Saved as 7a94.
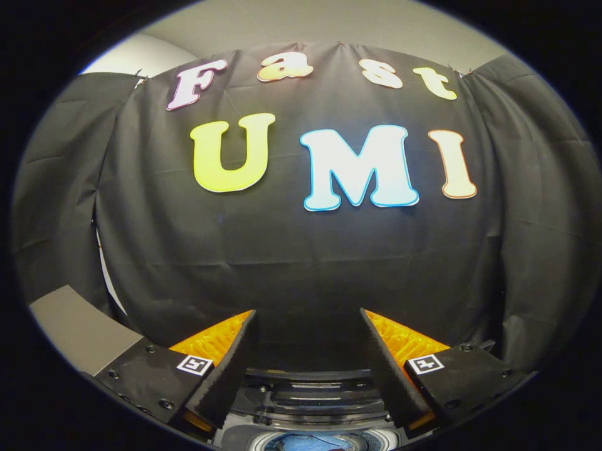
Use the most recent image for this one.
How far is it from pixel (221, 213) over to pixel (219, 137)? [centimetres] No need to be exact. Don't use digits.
thirty-two centimetres
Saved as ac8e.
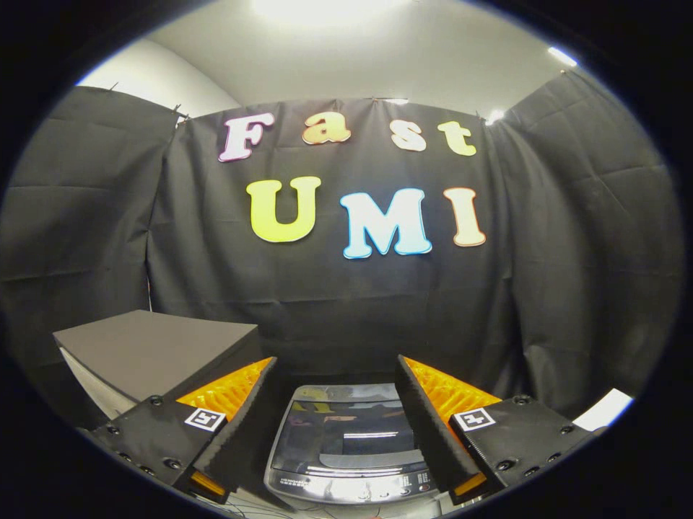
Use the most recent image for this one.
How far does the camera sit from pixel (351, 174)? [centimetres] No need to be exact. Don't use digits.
ninety-five centimetres
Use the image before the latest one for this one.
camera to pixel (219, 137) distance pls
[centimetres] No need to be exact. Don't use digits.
sixty-three centimetres
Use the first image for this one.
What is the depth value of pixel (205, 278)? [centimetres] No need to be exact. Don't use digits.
sixty-seven centimetres
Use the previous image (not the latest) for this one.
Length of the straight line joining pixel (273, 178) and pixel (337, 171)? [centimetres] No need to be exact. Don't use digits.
twenty centimetres
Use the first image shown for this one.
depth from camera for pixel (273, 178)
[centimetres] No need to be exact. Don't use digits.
sixty-three centimetres
